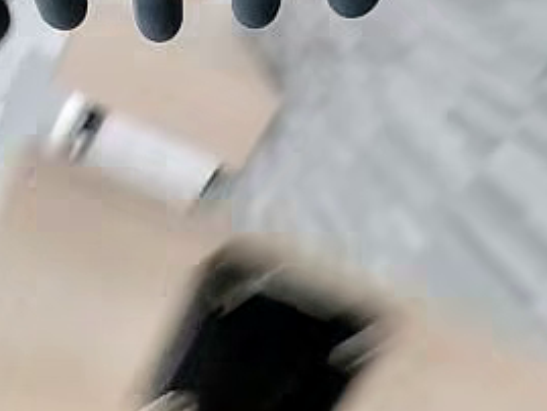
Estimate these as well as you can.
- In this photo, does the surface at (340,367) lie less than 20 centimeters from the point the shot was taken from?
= yes
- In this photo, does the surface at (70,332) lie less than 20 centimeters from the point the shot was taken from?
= yes
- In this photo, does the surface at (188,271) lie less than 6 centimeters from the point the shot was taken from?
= no
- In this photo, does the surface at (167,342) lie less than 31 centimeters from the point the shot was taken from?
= yes
